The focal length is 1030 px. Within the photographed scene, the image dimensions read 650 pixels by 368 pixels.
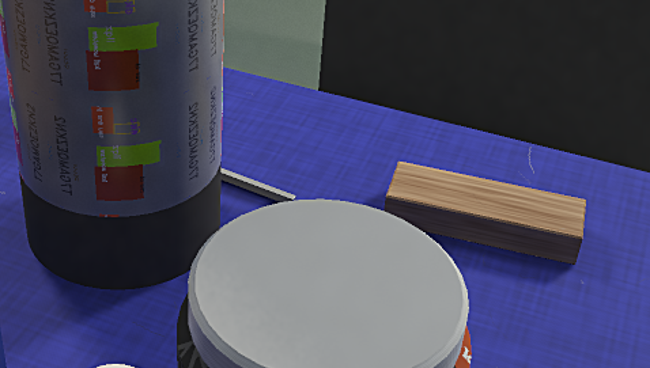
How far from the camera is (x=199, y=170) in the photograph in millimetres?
420

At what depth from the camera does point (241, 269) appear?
304 millimetres

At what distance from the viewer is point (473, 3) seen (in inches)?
69.22

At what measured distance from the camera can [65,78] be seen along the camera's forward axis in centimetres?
37.2

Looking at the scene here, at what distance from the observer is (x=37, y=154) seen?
0.402 m

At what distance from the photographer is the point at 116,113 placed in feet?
1.248

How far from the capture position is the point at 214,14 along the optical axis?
0.388 metres

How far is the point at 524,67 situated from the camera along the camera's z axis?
1.793m

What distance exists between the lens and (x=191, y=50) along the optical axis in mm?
382

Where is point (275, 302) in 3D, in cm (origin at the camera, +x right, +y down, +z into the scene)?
(-1.4, 3.4, 29.5)

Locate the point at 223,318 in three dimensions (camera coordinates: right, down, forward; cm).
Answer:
(-2.8, 3.8, 28.8)
